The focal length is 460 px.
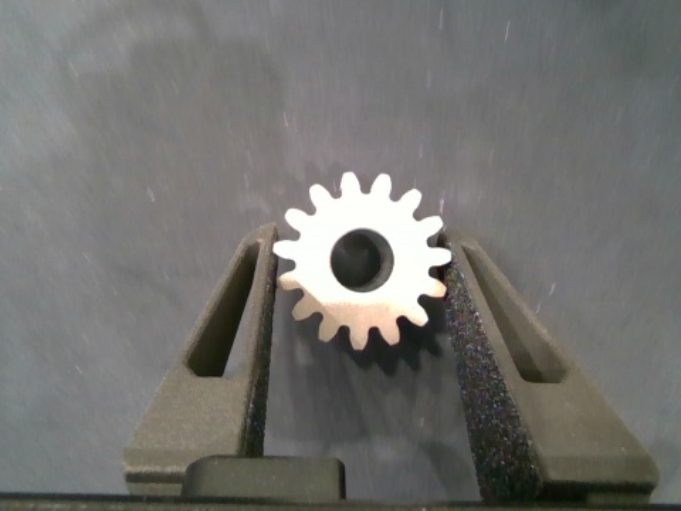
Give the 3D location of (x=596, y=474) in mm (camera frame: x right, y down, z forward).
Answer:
(35, 30, 65)

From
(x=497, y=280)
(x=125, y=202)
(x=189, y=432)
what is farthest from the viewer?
(x=125, y=202)

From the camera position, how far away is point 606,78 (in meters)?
0.143

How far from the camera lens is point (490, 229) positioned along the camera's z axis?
0.141 meters

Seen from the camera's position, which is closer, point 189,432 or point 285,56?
point 189,432

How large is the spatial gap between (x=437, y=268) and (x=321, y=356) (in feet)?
0.140

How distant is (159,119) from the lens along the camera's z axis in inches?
5.32

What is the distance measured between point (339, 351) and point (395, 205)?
0.163 ft

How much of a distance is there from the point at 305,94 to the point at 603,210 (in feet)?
0.318

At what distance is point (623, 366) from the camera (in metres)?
0.143

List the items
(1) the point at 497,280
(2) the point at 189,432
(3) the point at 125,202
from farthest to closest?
(3) the point at 125,202 > (1) the point at 497,280 > (2) the point at 189,432

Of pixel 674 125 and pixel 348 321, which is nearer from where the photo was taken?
pixel 348 321

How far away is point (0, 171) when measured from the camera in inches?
5.21

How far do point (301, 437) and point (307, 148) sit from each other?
0.284ft

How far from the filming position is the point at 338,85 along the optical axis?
0.138 metres

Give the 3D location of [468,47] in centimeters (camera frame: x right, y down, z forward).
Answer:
(3.9, -6.3, 14.1)

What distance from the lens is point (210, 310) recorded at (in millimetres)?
89

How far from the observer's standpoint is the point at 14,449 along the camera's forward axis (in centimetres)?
13.1

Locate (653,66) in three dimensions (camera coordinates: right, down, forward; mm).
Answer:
(95, -58, 144)

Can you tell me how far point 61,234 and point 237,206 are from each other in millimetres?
54

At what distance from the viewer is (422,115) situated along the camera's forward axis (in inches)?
5.50

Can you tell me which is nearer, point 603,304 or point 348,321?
point 348,321
